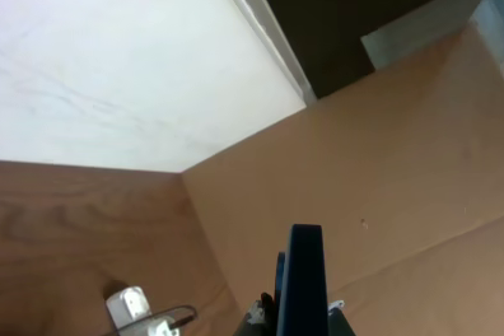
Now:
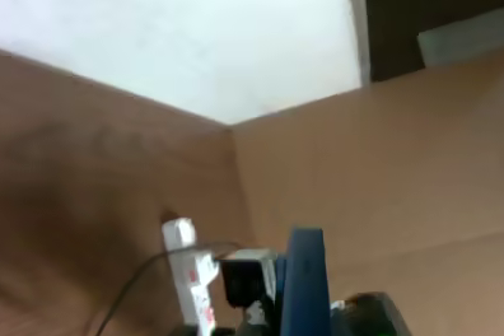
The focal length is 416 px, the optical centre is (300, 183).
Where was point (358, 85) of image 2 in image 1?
[303, 106]
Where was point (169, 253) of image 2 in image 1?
[120, 330]
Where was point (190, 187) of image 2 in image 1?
[139, 248]
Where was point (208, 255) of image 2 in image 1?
[163, 323]
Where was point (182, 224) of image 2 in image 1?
[129, 295]
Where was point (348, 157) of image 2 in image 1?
[307, 180]
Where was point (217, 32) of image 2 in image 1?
[114, 82]
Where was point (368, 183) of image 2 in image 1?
[333, 203]
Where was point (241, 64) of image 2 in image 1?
[161, 109]
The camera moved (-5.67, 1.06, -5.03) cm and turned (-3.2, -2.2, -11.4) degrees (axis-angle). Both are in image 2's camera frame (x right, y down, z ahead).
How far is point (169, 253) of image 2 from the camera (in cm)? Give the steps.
Same point in image 1: (120, 330)
Lens distortion: small
Corrected for the turn = (120, 330) rotated by (3.2, 2.2, 11.4) degrees = (119, 267)
Parallax in x = 119 - 169 = -50 px
Pixels from centre = 119 - 300 = -181 px
Depth = (focal length * move right - pixels from centre * move ahead) / parallax = (416 * (-5.67) - (-181) * (-5.03)) / (-50) = (-2358.72 - 910.43) / (-50) = -3269.15 / (-50) = 65.4 cm
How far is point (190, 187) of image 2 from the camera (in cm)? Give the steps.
Same point in image 1: (139, 248)
Lens distortion: small
Corrected for the turn = (139, 248) rotated by (3.2, 2.2, 11.4) degrees = (151, 193)
Parallax in x = 151 - 190 = -39 px
Pixels from centre = 151 - 300 = -149 px
Depth = (focal length * move right - pixels from centre * move ahead) / parallax = (416 * (-5.67) - (-149) * (-5.03)) / (-39) = (-2358.72 - 749.47) / (-39) = -3108.19 / (-39) = 79.7 cm
